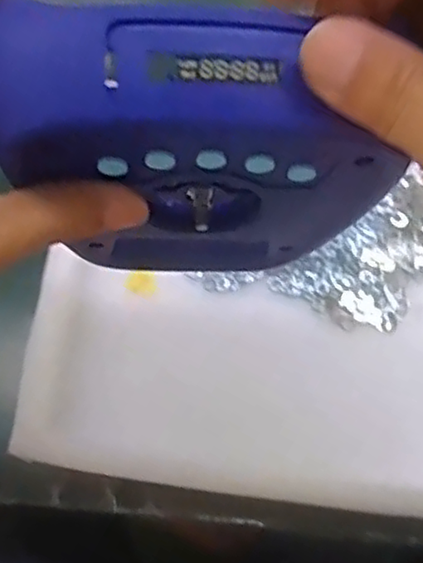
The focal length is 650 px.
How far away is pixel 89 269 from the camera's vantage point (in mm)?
462

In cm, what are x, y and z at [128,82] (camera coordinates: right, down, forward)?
(-2.6, -6.2, 21.6)

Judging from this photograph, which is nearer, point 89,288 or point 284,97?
point 284,97

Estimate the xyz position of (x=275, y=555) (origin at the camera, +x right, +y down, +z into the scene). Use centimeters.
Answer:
(6.0, 25.8, 58.4)

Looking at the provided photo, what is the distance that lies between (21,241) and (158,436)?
0.867 ft

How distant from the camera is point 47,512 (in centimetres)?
60.3

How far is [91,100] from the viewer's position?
21.6cm

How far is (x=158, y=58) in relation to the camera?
0.706ft

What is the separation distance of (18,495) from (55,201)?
0.275 m

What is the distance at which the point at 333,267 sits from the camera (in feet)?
1.587

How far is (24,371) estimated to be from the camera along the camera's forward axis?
44.4 centimetres

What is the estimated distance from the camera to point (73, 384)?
462 millimetres

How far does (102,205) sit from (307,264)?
252 mm

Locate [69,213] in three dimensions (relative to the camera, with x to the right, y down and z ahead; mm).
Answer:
(-54, -25, 256)

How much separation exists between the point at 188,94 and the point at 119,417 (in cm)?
30.7

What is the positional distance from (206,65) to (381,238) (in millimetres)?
309

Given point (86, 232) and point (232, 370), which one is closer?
point (86, 232)

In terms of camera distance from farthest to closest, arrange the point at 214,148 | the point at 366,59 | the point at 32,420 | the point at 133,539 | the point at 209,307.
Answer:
1. the point at 133,539
2. the point at 209,307
3. the point at 32,420
4. the point at 214,148
5. the point at 366,59

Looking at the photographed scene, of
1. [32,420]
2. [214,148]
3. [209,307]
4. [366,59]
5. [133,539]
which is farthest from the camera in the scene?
[133,539]

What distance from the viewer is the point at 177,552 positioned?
1.957 feet

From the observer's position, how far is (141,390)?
18.84 inches

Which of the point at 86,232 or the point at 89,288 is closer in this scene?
the point at 86,232

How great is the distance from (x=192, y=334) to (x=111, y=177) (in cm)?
25.0
